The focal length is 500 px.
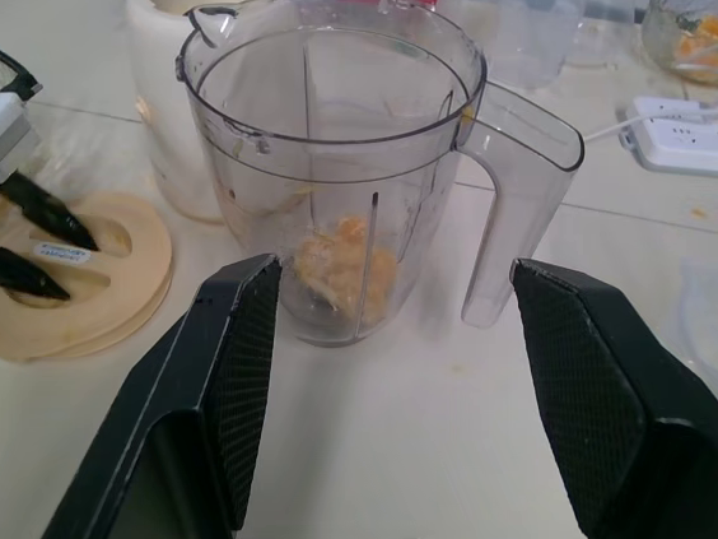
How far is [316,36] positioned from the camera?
265 millimetres

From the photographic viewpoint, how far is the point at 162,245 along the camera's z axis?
1.143 ft

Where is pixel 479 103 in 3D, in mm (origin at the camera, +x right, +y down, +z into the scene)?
(49, -68, 204)

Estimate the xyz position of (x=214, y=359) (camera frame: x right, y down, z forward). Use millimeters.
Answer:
(-18, 11, 62)

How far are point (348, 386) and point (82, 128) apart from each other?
1.176 feet

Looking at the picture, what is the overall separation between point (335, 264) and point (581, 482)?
0.616ft

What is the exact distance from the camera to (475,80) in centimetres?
21.2

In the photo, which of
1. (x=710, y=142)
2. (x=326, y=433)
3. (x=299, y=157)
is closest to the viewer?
(x=299, y=157)

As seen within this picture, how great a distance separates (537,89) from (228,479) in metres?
0.55

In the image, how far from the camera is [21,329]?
0.984 ft

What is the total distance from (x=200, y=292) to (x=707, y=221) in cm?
45.0

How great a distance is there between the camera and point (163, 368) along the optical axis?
62mm

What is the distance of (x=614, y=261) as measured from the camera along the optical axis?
372mm

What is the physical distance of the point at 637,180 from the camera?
1.429 feet

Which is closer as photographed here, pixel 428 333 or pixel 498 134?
pixel 498 134

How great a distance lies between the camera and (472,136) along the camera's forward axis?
0.678 feet

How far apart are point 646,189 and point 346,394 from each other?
31.5 cm

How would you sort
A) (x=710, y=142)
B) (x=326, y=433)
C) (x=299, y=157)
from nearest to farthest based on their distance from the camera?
(x=299, y=157)
(x=326, y=433)
(x=710, y=142)

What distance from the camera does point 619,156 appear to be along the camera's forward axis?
456 millimetres

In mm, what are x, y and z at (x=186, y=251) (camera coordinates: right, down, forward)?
(-126, -13, 366)

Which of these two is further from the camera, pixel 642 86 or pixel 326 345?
pixel 642 86

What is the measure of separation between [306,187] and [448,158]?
0.06m

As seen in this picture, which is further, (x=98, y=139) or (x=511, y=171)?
(x=98, y=139)
